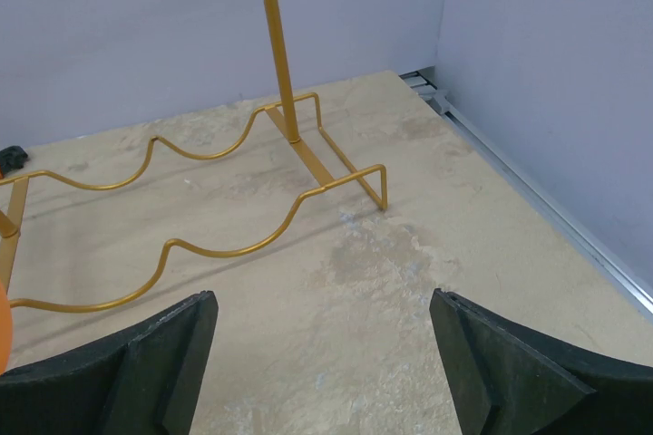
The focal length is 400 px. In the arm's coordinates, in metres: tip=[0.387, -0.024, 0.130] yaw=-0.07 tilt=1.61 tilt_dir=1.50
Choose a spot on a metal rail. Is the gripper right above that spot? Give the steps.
Metal rail: pixel (572, 236)
Where the gripper would land: (346, 408)
Offset right in the image ~ 0.196 m
Offset up in the image ~ 0.141 m
Image right, in the arm's axes = (cos(yaw), sin(yaw)) = (cos(-0.07), sin(-0.07)) = (0.998, -0.070)
Image up, in the arm's axes = (-sin(yaw), cos(yaw)) = (0.070, 0.998)
Move = offset right * image right + offset up * image up = 0.196 * (0.998, -0.070) + 0.141 * (0.070, 0.998) = (0.205, 0.127) m
Goal = tip + move = (0.387, -0.024) + (0.205, 0.127) = (0.592, 0.103) m
Length of the move = sqrt(0.205**2 + 0.127**2) = 0.241 m
Lined up (within 0.02 m)? 0.241 >= 0.02, so no
